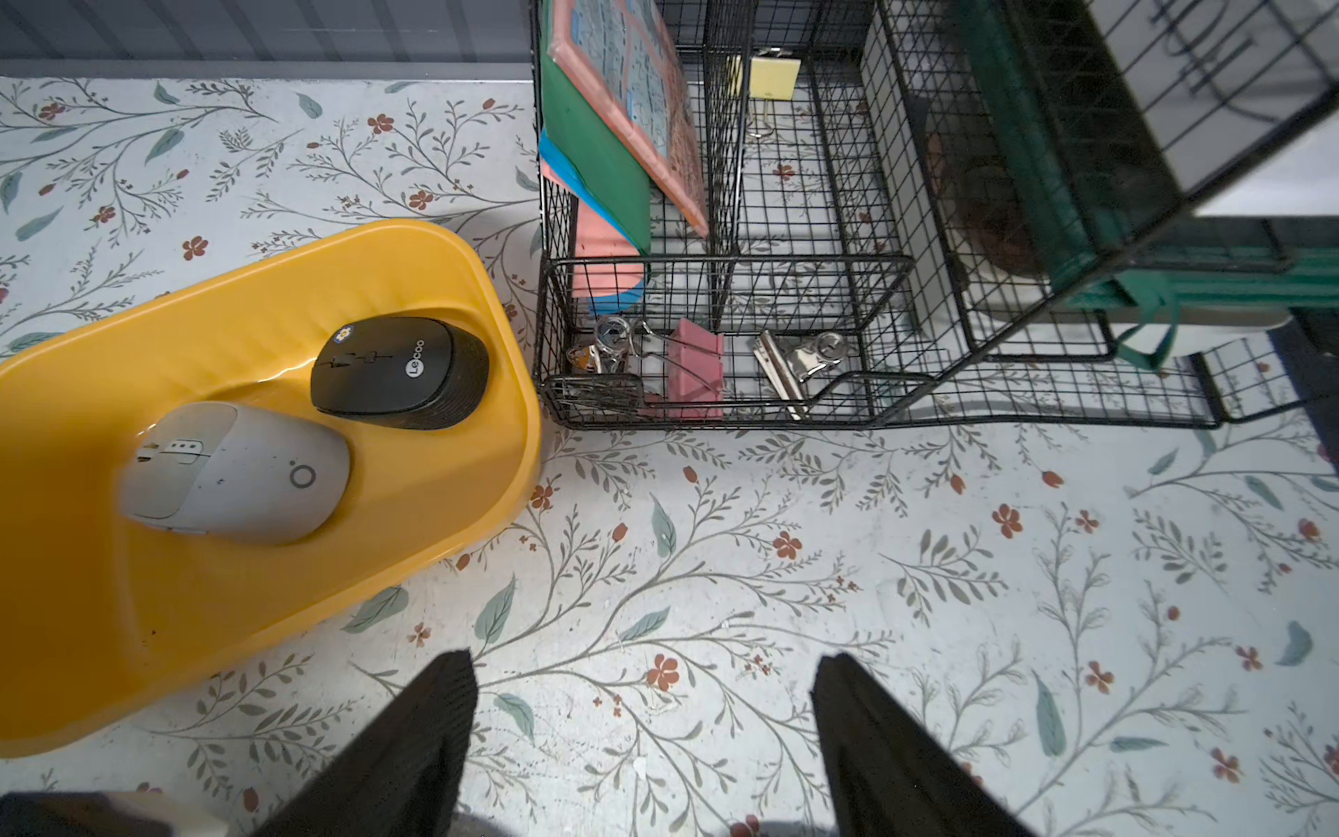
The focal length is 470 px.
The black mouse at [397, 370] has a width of 5.9 centimetres.
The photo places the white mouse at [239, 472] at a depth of 22.3 centimetres.
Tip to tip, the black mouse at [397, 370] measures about 9.6 centimetres.
